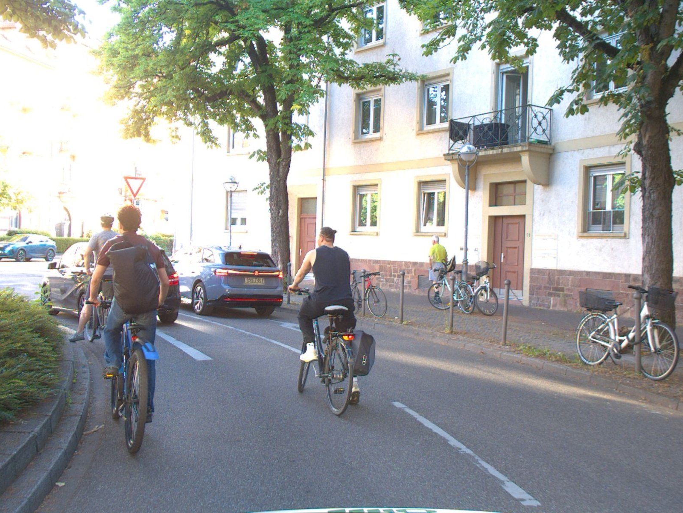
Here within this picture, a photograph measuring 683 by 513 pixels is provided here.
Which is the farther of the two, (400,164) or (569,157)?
(400,164)

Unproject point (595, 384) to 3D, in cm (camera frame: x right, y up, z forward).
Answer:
(319, -152, 862)

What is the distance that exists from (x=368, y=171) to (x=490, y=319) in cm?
988

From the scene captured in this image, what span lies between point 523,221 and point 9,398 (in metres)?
15.8

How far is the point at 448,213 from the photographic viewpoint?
2066cm

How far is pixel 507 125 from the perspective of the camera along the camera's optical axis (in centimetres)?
1981

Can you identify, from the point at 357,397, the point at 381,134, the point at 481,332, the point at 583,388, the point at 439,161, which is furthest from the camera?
the point at 381,134

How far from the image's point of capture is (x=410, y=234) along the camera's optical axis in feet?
72.1

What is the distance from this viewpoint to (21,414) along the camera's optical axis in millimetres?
5126

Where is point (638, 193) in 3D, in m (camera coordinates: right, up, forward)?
(4.94, 0.99, 11.43)

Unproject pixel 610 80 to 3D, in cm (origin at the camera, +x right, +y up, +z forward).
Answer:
(428, 267, 1093)

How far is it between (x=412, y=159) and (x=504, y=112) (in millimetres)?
3622

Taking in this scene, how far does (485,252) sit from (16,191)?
3917 centimetres

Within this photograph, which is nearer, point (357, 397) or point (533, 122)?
point (357, 397)

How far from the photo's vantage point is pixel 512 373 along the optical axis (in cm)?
911

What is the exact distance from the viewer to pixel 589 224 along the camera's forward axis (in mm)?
16669

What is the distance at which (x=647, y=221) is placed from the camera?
35.2ft

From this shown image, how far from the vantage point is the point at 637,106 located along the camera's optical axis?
989cm

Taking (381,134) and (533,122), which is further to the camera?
(381,134)

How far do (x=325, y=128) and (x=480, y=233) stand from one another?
795cm

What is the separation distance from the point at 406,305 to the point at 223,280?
5101mm

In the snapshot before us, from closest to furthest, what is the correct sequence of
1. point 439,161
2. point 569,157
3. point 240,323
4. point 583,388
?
point 583,388, point 240,323, point 569,157, point 439,161

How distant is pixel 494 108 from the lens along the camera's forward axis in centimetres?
1930
